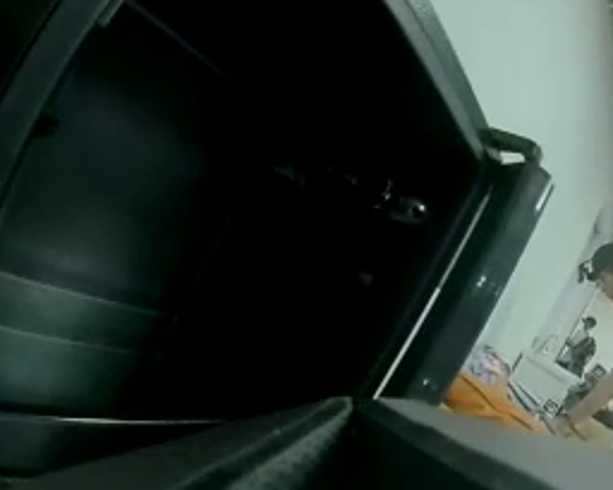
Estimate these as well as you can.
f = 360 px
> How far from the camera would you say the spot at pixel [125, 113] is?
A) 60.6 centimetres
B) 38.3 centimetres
B
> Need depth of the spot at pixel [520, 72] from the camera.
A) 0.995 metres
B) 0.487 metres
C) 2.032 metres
A
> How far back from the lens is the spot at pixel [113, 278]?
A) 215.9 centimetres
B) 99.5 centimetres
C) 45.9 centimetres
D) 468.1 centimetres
C
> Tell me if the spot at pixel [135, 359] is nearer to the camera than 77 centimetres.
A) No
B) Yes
B
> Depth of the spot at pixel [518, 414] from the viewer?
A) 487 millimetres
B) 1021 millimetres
B
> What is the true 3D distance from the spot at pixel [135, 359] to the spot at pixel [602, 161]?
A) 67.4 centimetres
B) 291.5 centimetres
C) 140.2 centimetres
B
